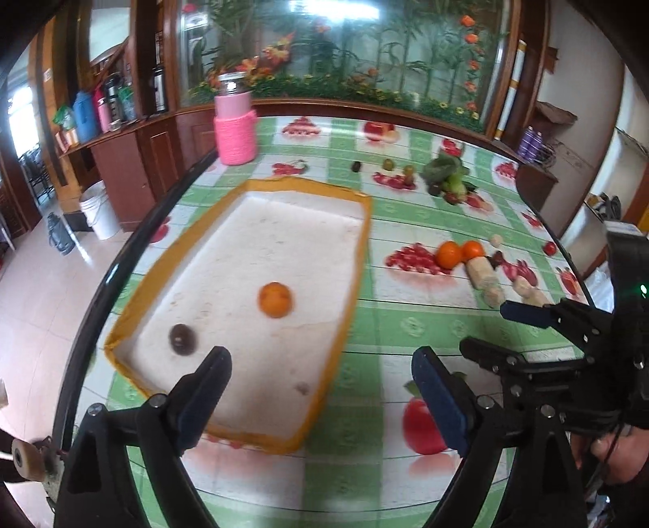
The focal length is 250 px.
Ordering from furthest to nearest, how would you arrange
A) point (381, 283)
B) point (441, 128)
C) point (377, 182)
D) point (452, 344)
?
point (441, 128) → point (377, 182) → point (381, 283) → point (452, 344)

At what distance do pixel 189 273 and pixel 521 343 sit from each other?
1.315 ft

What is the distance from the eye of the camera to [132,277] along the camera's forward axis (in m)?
0.243

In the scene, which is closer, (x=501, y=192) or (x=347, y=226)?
(x=347, y=226)

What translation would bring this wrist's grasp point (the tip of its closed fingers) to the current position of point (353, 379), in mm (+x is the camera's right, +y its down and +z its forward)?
(28, 48, 66)

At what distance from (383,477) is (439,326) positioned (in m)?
0.157

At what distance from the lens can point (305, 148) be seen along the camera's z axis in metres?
0.494

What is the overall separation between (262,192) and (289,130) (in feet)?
0.967

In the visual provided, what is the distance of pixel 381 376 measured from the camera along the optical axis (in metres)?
0.198

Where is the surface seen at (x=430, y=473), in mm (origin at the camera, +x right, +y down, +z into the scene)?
(90, 157, 143)

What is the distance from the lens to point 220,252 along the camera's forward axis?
0.276 meters

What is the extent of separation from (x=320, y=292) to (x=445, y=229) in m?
0.231

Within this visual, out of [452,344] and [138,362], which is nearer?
[138,362]

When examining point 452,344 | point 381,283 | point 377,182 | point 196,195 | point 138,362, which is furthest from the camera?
point 377,182

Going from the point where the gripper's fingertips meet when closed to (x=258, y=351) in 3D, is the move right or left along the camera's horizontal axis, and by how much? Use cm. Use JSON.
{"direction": "left", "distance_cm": 5.3}

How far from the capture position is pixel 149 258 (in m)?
0.264

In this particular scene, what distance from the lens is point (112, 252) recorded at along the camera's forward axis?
125.0 cm

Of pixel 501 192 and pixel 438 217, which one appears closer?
pixel 438 217

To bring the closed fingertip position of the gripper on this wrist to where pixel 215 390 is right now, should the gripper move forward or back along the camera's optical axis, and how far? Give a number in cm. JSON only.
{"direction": "back", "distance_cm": 4.2}

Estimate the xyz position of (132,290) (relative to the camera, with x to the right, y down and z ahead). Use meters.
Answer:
(-0.221, 0.012, 0.232)

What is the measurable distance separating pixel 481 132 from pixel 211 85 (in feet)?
5.024

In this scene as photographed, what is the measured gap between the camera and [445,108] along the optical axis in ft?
3.305

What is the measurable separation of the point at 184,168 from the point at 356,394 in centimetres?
154.4

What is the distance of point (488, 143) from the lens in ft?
3.387

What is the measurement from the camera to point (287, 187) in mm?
323

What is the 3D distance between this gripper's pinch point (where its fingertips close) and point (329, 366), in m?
0.035

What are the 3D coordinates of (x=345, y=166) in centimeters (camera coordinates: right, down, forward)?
(4.9, -22.0, 44.7)
